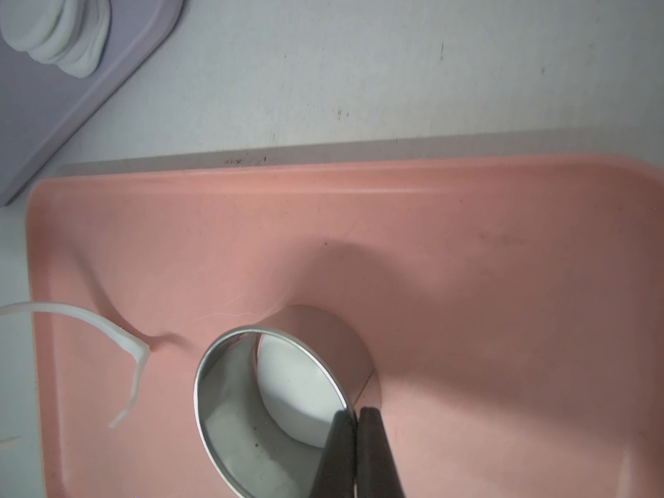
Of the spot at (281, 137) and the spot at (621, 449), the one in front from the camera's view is the spot at (621, 449).
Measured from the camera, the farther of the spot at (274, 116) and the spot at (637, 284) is the spot at (274, 116).
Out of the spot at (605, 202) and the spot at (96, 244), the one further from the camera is the spot at (96, 244).
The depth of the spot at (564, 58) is 9.0 centimeters.
